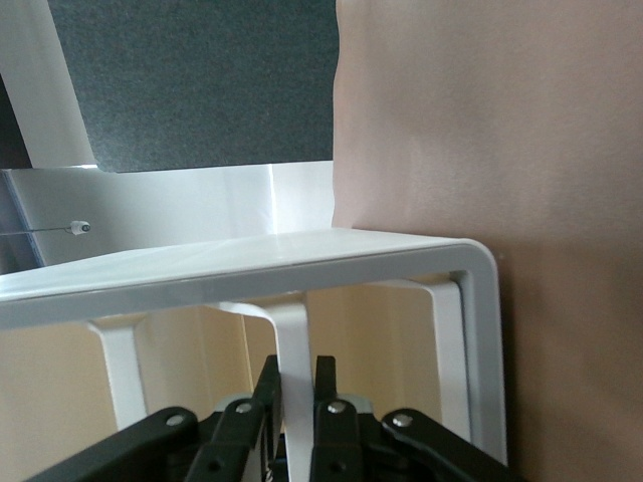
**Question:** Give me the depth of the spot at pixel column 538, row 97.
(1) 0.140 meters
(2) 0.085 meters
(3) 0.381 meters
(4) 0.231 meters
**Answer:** 1

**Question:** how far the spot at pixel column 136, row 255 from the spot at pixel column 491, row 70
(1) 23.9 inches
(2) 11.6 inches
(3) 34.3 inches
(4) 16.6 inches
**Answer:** 2

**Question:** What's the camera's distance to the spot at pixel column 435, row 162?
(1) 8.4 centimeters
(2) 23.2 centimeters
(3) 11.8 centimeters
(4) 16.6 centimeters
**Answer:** 2

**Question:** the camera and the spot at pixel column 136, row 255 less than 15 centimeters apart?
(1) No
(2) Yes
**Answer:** 1

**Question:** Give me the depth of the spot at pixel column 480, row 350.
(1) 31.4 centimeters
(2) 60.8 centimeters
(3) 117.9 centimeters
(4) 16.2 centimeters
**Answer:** 4

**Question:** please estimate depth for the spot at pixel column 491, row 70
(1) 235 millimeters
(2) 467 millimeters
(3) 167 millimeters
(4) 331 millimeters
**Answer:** 3

